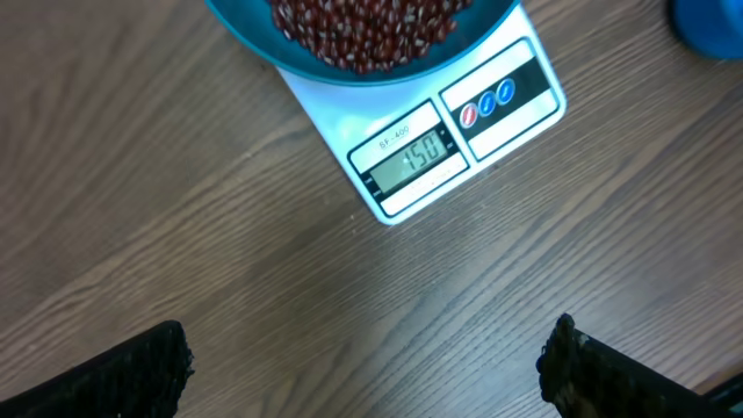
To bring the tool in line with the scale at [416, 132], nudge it right.
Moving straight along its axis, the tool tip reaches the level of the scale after 18.1 centimetres.
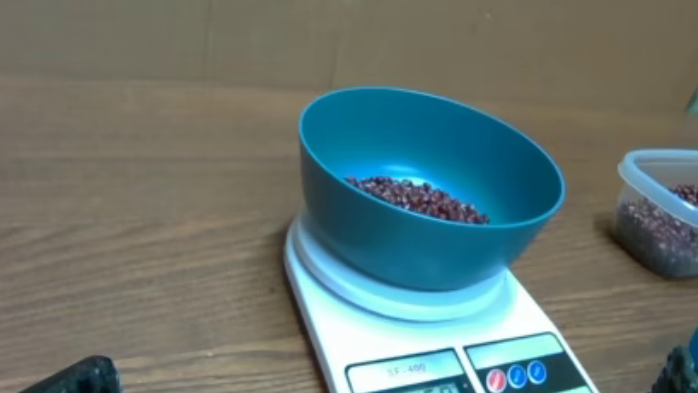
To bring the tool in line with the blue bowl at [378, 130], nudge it left.
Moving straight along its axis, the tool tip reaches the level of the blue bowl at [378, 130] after 31.9 centimetres.
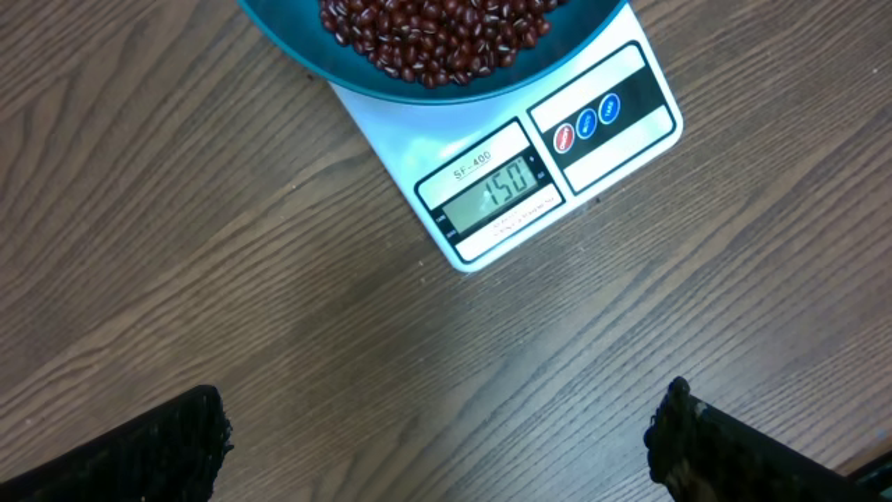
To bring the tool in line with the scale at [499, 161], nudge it right.
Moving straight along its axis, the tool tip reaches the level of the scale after 17.5 centimetres.
